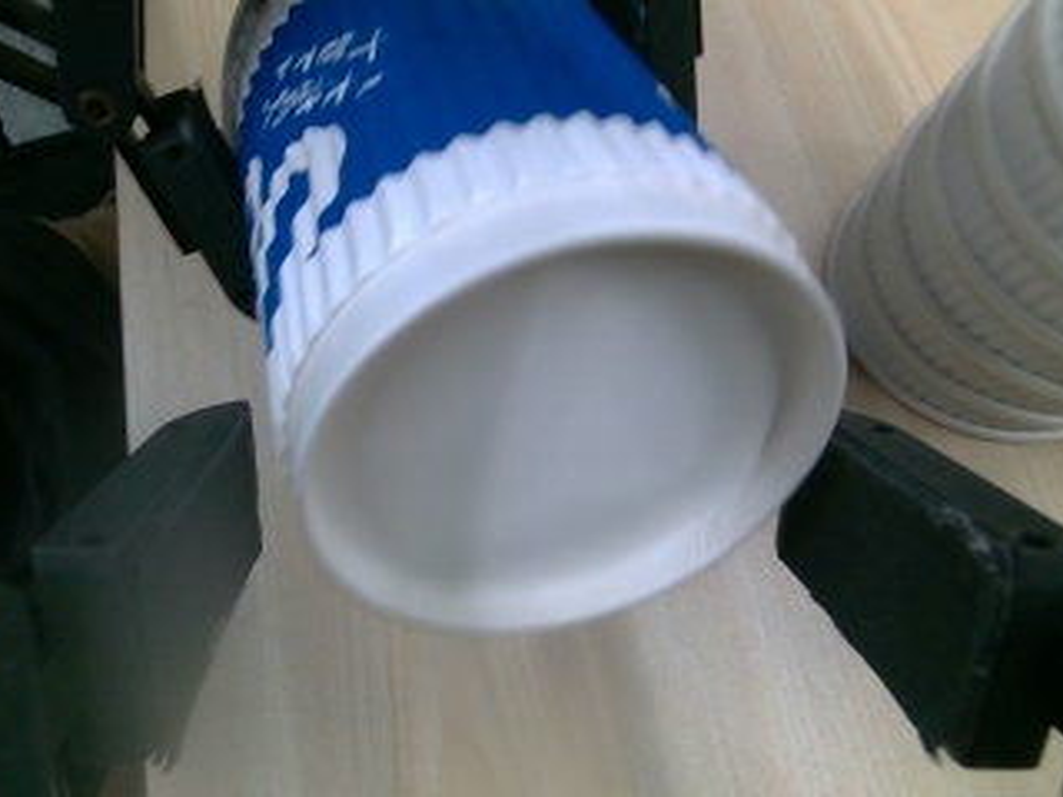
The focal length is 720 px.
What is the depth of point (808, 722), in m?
0.154
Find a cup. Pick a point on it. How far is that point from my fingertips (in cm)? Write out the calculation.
Where the fingertips would meet: at (511, 439), depth ≈ 11.2 cm
Cup: at (556, 353), depth ≈ 7.1 cm
Forward = object depth − fingertip depth = 7.1 − 11.2 = -4.1 cm
Right of the fingertips ≈ 0.1 cm
Down from the fingertips ≈ -1.1 cm
Straight-line distance = √(forward² + right² + down²) = √((-4.1)² + 0.1² + (-1.1)²) = 4.2 cm
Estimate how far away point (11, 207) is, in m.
0.373
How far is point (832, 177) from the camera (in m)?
0.190
